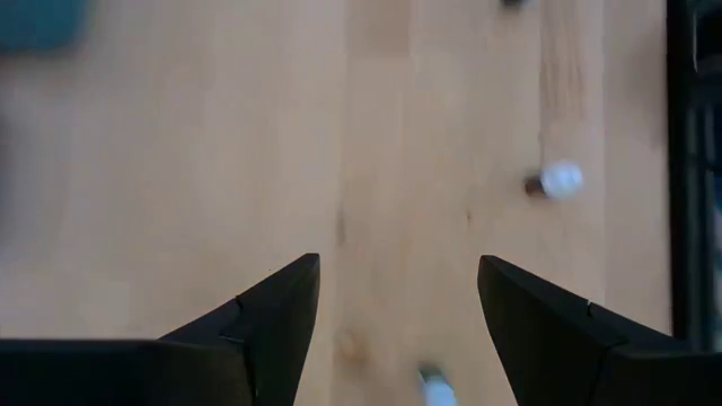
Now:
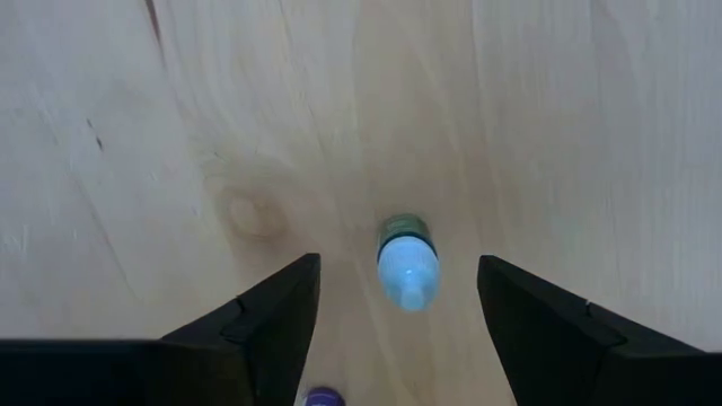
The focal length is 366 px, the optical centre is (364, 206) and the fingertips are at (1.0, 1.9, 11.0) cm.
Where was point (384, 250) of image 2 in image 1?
[427, 382]
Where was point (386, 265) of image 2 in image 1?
[429, 390]
